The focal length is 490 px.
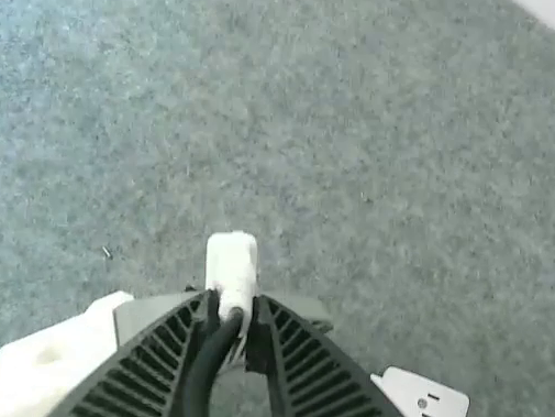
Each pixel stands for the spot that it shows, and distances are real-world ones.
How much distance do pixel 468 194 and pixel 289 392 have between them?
0.301 meters

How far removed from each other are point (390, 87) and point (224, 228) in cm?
17.1

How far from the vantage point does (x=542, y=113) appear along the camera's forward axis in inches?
15.17

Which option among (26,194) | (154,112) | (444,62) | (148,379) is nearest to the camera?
(148,379)

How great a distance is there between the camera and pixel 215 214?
343 millimetres

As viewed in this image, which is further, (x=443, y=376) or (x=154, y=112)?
(x=154, y=112)

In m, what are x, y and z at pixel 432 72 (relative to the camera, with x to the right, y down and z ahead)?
(0.121, -0.106, 0.395)

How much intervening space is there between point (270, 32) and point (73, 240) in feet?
0.724

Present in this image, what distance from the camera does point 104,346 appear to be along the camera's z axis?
159 mm

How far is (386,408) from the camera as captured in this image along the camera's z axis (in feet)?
0.291

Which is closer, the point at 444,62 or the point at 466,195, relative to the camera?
the point at 466,195

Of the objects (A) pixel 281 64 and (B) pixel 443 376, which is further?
(A) pixel 281 64

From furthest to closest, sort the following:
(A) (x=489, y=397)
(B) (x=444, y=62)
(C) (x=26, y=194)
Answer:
1. (B) (x=444, y=62)
2. (C) (x=26, y=194)
3. (A) (x=489, y=397)

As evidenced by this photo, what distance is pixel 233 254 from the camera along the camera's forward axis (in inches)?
6.17

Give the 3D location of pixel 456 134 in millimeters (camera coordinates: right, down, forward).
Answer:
(134, -55, 375)

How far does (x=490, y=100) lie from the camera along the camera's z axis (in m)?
0.387

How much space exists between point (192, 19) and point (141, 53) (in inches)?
2.02

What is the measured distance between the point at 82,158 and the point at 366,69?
0.735 ft

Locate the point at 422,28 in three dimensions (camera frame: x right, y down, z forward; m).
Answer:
(0.117, -0.146, 0.410)

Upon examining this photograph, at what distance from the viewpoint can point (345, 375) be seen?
0.097 m

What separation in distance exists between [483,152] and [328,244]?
13.8 cm

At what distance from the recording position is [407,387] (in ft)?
0.949

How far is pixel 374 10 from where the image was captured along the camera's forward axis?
0.414 meters
